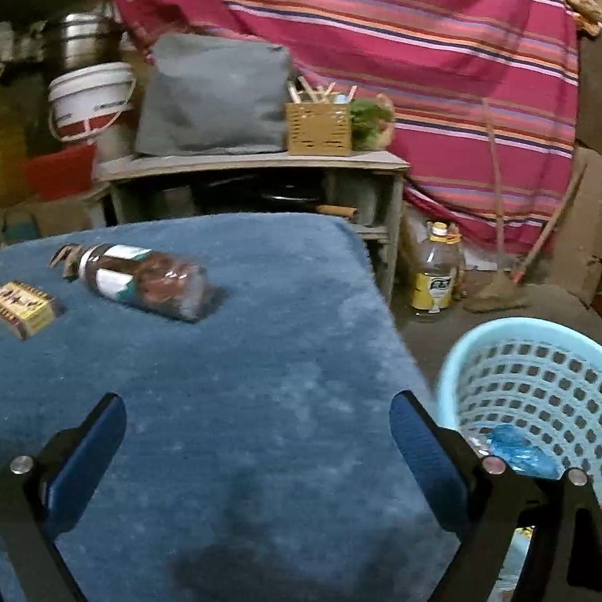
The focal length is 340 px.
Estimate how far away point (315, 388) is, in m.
0.223
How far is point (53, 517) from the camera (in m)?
0.054
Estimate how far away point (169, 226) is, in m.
0.490
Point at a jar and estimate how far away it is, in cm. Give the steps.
Position in the image: (144, 281)
Edge pixels: (123, 304), (139, 247)
Span in pixels = √((139 - 123)² + (304 - 247)²) = 59 px
True span ≈ 5.7 cm
Depth = focal length × true span / span in pixels = 340 × 5.7 / 59 = 32.8 cm
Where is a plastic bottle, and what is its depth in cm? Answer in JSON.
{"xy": [436, 276], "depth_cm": 100.2}
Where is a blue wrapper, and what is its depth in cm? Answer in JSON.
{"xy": [517, 451], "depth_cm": 26.8}
